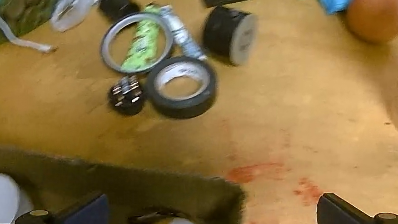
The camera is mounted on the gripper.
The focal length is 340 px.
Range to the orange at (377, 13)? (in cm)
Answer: I'd say 36.9 cm.
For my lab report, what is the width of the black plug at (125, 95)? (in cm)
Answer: Probably around 3.7 cm.
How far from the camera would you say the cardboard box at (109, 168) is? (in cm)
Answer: Depth: 23.1 cm.
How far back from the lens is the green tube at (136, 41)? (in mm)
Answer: Depth: 388 mm.
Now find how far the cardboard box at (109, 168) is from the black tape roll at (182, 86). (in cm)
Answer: Around 15.4 cm, point to point.
